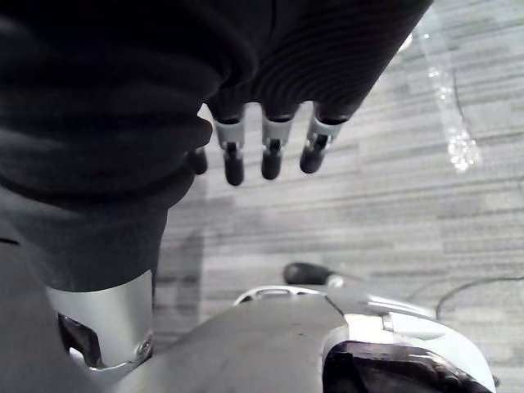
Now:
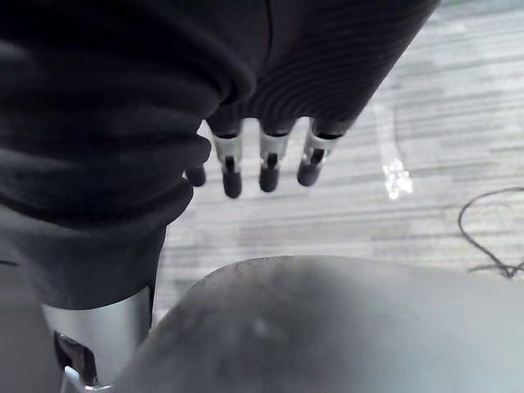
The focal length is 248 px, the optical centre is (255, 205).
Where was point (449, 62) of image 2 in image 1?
[510, 20]
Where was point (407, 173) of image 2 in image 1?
[473, 142]
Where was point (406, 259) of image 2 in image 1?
[480, 238]
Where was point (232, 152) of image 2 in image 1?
moved
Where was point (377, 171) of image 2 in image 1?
[438, 142]
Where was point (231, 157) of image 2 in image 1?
moved
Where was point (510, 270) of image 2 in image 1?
out of view
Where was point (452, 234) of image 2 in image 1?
out of view
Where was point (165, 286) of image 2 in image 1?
[205, 276]
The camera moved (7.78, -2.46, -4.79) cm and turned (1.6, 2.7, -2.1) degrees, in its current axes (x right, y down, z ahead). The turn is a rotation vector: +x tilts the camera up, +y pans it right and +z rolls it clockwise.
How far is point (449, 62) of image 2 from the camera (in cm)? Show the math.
Match in image 1: (510, 20)
Lens distortion: too large to triangulate
Depth ≈ 63.8 cm
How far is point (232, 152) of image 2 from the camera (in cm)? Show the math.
Match in image 1: it moved, so can't triangulate
Depth ≈ 16.4 cm
